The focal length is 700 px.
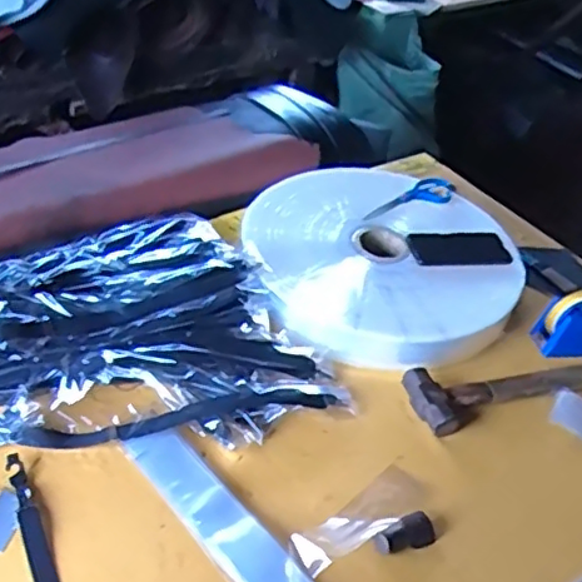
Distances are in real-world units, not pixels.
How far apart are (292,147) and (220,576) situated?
32.67 inches

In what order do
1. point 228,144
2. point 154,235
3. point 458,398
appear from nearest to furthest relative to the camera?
point 458,398, point 154,235, point 228,144

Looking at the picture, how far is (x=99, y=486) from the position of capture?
2.654ft

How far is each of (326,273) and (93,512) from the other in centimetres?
50.8

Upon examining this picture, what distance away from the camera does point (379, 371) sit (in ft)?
3.29

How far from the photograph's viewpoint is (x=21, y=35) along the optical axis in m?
1.62

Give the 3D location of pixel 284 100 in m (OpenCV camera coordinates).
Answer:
(-0.016, -0.396, 1.524)

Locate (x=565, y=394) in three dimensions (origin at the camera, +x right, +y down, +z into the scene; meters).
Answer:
(0.386, 0.149, 1.005)

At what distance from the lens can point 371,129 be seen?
58.91 inches

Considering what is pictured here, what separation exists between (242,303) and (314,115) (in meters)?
0.63

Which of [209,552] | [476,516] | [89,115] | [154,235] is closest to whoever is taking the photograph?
[209,552]

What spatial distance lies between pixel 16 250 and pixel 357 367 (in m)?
0.55

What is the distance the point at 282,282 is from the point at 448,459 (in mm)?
352

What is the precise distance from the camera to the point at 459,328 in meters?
1.02

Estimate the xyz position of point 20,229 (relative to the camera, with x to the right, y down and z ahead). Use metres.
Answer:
(-0.414, -0.093, 1.060)

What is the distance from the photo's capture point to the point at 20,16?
1.58m

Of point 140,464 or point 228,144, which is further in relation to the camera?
point 228,144

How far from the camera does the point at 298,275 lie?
1.08m

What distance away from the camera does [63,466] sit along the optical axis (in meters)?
0.82

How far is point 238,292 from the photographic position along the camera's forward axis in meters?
1.02

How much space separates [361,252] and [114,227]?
39.4cm

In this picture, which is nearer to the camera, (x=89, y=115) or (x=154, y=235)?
(x=154, y=235)
